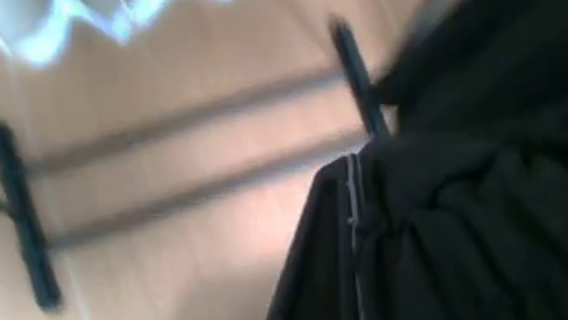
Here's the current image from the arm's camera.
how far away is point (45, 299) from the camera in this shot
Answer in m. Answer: 1.073
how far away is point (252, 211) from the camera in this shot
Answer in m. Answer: 1.158
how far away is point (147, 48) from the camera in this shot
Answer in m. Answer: 1.241
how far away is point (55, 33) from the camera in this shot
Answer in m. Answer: 1.236
